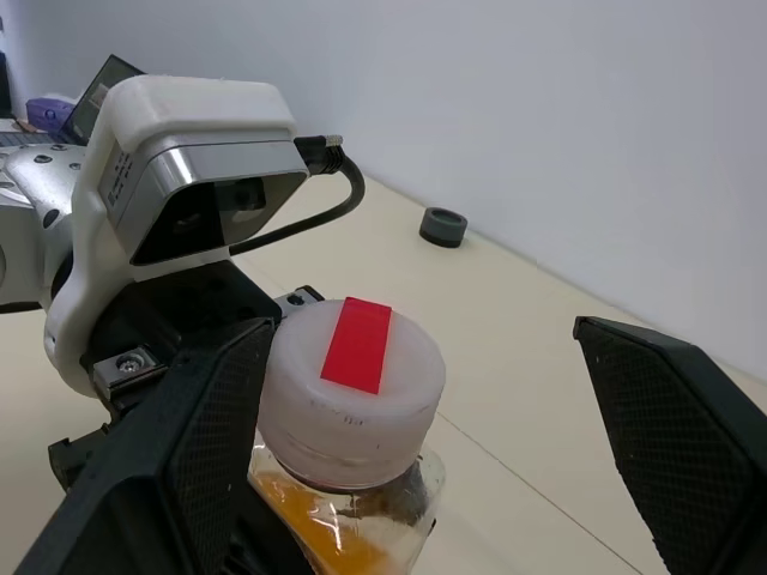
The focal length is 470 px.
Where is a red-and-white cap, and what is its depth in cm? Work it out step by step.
Pixel: (351, 365)
Edge pixels: (327, 486), (373, 305)
Size in the image = sqrt((373 - 327)^2 + (486 - 305)^2) = 187 px
True size ≈ 4.5 cm
Depth = focal length * true size / size in the image = 470 * 4.5 / 187 = 11.3 cm
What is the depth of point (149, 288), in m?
0.140
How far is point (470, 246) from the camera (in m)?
0.679
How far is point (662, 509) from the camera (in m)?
0.073
